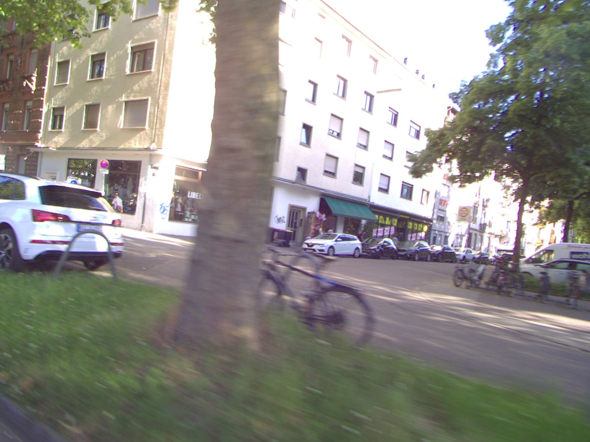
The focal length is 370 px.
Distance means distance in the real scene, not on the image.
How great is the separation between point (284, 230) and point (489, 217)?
42085 mm

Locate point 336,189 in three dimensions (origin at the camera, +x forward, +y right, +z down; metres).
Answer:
(28.64, 3.09, -2.29)

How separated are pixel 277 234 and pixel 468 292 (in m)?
12.2

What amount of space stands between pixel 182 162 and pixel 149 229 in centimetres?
374

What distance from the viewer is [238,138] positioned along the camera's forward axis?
289 centimetres

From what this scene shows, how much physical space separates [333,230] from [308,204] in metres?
2.64

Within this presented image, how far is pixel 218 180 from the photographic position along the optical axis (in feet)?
9.75

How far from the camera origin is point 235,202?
293 cm

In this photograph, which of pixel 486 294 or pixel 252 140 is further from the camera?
pixel 486 294

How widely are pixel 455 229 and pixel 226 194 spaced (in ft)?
156

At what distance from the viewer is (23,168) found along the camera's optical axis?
24970 mm

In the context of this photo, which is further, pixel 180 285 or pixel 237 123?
pixel 180 285

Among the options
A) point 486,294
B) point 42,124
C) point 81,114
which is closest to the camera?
point 486,294

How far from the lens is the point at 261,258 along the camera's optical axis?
3.21 m

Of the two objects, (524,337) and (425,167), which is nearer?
(524,337)

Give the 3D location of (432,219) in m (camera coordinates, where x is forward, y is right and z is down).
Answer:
(39.86, 14.32, -0.19)

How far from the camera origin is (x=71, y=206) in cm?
598

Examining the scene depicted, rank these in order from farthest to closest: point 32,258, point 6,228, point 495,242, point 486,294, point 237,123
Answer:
point 495,242 → point 486,294 → point 6,228 → point 32,258 → point 237,123

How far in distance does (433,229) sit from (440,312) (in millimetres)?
34917

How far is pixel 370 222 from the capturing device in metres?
32.3

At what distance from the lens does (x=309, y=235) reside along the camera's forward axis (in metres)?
25.8

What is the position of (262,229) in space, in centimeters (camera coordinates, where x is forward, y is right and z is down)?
(315, -28, 7)

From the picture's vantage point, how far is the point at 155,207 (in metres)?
18.4
